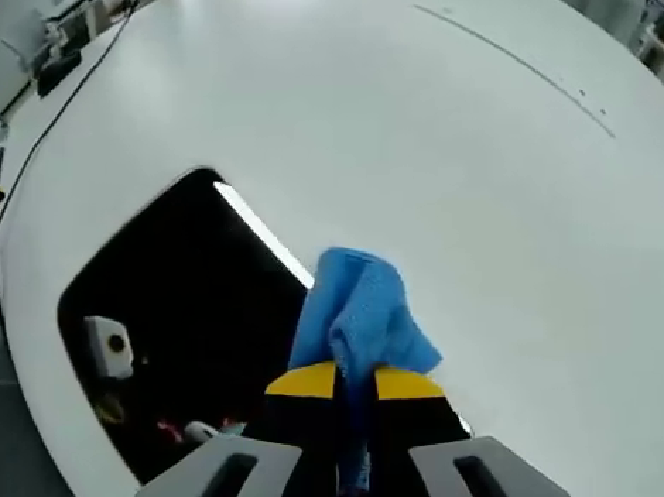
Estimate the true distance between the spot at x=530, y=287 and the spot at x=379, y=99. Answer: around 16.6 cm
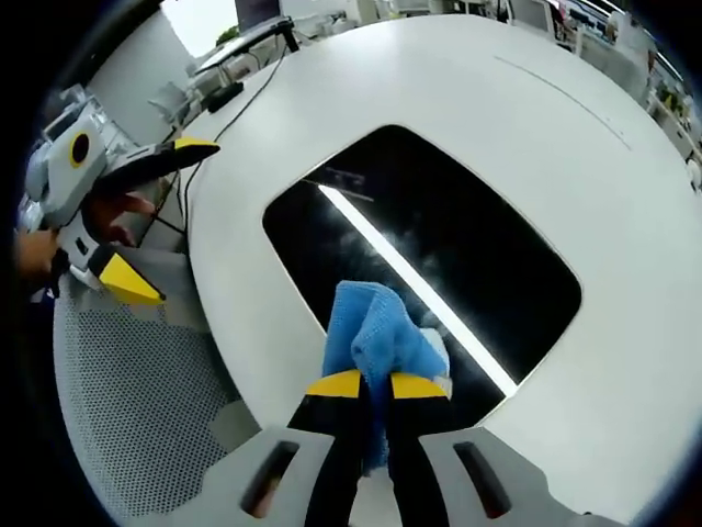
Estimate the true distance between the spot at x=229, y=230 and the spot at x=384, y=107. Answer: around 21.2 cm
